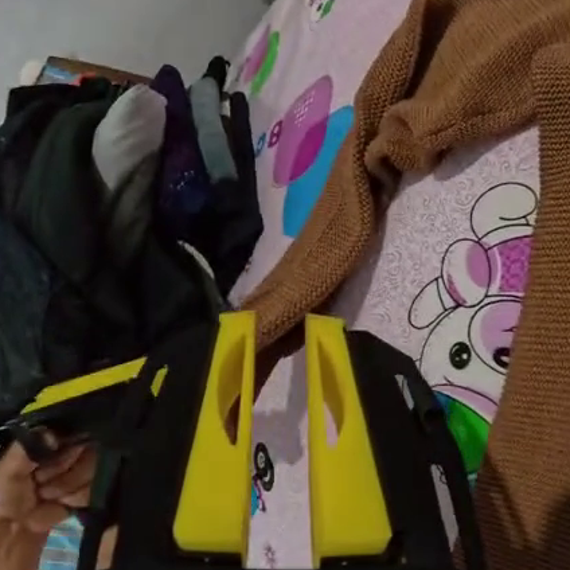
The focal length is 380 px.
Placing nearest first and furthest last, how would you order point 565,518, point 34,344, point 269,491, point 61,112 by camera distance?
point 565,518 → point 269,491 → point 34,344 → point 61,112

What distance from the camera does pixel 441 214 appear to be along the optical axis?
0.175 m

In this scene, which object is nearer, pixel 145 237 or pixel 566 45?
pixel 566 45

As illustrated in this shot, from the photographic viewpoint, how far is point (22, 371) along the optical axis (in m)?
0.366

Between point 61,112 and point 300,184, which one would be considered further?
point 61,112

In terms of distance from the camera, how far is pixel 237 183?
1.433 ft

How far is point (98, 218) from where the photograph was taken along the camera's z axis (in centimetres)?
39.4

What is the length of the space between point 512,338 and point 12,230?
479 millimetres

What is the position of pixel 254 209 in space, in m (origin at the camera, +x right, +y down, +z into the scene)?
(-0.034, -0.088, 0.430)

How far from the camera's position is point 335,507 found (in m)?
0.062

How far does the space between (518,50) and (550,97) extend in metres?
0.030

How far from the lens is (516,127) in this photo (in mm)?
138

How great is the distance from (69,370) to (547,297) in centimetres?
37.7

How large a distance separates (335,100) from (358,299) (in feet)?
0.644

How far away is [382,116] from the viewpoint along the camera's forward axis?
0.196m

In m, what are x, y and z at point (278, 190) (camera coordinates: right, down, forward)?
(-0.006, -0.101, 0.395)

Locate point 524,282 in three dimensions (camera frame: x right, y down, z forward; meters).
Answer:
(0.091, -0.002, 0.127)

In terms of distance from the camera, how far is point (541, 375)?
4.16 inches

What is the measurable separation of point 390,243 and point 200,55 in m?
1.819

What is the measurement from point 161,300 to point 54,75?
106.9 cm

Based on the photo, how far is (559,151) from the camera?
0.111 m

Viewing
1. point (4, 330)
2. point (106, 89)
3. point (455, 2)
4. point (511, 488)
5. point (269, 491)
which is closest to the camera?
point (511, 488)

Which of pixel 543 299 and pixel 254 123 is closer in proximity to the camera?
pixel 543 299
